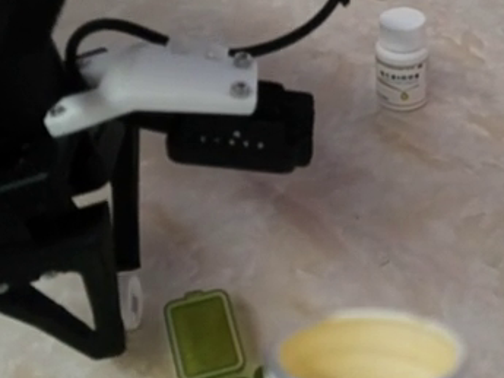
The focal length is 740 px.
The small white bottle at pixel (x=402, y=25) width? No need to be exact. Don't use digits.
three centimetres
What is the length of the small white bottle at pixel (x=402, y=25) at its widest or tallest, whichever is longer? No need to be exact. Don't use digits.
six centimetres
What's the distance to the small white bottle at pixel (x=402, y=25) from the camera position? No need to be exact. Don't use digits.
forty-four centimetres
